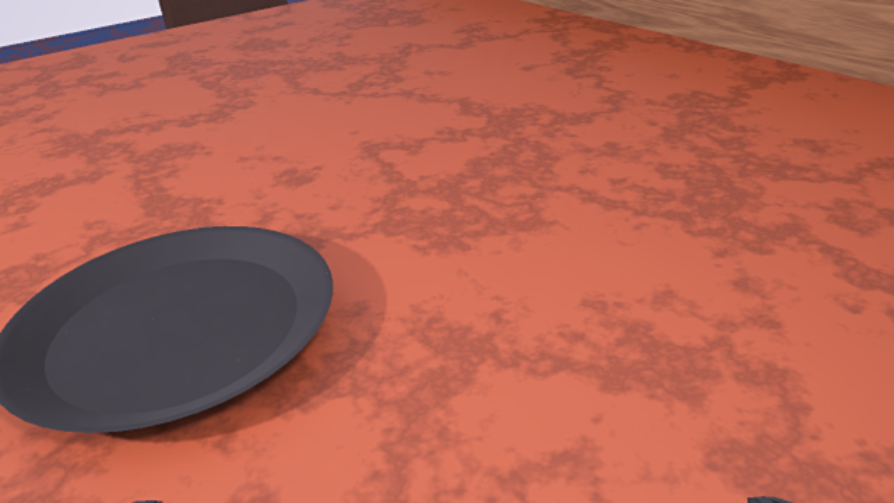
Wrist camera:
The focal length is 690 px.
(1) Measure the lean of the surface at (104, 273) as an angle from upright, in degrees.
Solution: approx. 60°
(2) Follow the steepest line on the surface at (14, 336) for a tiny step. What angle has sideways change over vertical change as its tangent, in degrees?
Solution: approx. 60°
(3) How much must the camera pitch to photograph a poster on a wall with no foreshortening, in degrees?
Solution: approx. 32°
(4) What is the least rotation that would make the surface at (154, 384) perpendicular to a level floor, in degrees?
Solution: approx. 90°
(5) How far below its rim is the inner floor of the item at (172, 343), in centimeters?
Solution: approx. 1.0 cm
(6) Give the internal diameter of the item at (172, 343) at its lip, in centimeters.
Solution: approx. 15.4 cm
